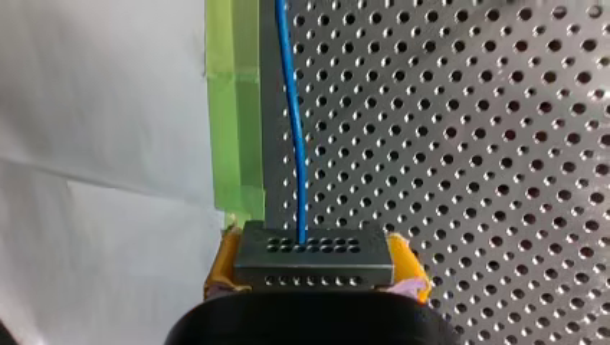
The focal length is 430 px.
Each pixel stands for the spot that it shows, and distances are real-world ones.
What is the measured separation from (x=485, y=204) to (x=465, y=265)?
5.2 cm

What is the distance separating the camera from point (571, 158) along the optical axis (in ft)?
0.988

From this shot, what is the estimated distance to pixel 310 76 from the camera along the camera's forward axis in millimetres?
349

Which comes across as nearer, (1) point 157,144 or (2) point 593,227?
(2) point 593,227

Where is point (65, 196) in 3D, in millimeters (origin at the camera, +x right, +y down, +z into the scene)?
(-262, 13, 472)

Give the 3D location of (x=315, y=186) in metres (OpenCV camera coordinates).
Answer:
(0.008, 0.001, 0.370)

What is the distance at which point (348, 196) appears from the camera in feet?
1.187

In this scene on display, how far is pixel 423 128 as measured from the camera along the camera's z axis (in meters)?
0.331

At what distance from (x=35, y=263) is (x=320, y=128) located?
412mm

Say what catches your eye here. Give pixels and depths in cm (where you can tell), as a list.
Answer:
- connector (314, 255)
- blue cable (295, 130)
- perforated counter (468, 144): 32.1 cm

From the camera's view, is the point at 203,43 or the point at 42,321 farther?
the point at 42,321

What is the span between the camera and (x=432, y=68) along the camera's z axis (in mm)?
317

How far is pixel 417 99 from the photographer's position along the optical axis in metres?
0.325

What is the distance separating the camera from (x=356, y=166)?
1.170 feet

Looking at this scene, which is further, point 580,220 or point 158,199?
point 158,199

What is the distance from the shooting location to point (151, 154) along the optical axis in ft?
1.380

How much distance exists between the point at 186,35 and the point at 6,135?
272 millimetres

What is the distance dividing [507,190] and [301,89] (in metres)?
0.176
